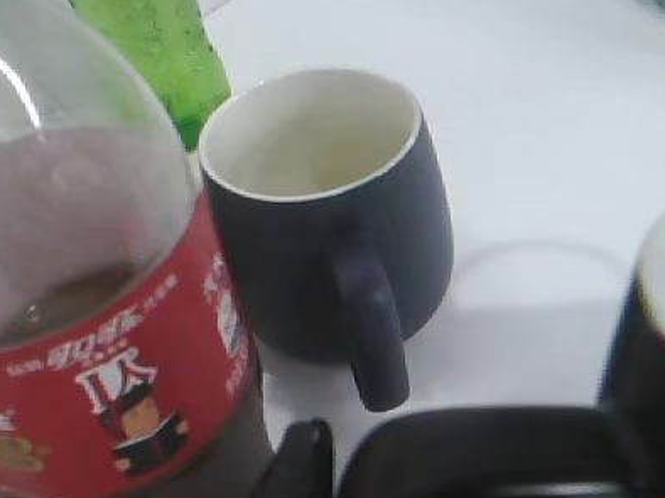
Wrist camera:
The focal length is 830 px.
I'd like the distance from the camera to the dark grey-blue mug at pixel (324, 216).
266 mm
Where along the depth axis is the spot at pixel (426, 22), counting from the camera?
494 mm
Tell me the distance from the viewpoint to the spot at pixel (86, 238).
131 mm
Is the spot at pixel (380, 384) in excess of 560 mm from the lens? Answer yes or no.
no
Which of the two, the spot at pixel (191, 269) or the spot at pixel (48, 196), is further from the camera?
the spot at pixel (191, 269)
